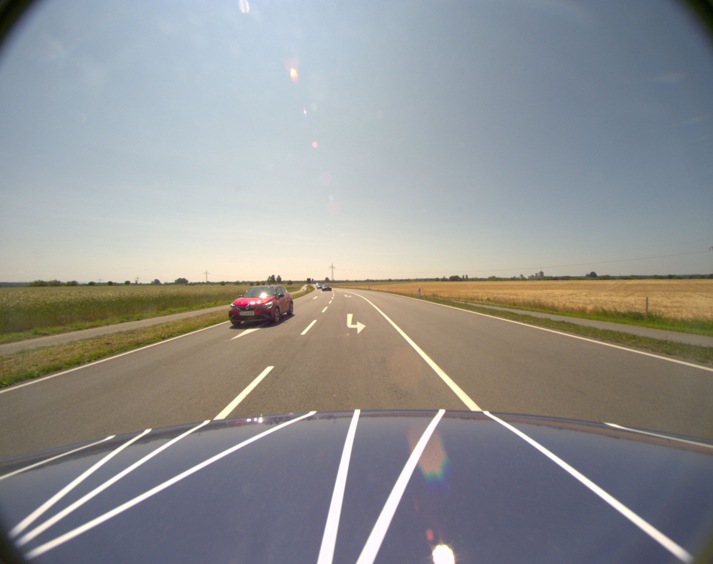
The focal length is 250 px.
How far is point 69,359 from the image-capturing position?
6218 mm

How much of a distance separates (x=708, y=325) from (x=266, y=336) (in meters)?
16.2

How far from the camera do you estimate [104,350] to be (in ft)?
22.3

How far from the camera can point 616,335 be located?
884 cm

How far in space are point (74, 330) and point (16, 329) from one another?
165 cm

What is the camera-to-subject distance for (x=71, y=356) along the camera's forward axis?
21.1 ft

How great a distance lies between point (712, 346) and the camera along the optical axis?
287 inches

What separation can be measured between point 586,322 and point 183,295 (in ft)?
84.9

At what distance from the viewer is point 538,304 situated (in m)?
17.9

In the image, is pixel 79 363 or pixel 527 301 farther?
pixel 527 301

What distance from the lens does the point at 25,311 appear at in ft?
33.6

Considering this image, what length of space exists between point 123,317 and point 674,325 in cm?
2591

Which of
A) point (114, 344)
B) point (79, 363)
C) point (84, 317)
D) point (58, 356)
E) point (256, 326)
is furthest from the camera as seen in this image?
point (84, 317)

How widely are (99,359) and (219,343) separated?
254 centimetres

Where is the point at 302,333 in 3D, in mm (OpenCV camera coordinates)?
(-1898, 1668, 8658)

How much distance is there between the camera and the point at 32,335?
949 cm

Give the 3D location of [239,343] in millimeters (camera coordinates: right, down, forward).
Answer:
(-3512, 1744, 7421)

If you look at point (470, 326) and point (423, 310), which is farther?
point (423, 310)

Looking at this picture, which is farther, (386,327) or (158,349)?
(386,327)

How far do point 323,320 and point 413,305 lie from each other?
7.44 m

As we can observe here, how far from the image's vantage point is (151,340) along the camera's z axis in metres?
7.85

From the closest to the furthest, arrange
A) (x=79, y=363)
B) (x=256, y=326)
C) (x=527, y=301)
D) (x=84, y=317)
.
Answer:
(x=79, y=363) < (x=256, y=326) < (x=84, y=317) < (x=527, y=301)

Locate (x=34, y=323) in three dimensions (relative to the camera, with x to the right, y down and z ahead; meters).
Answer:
(-13.40, 1.62, 10.37)
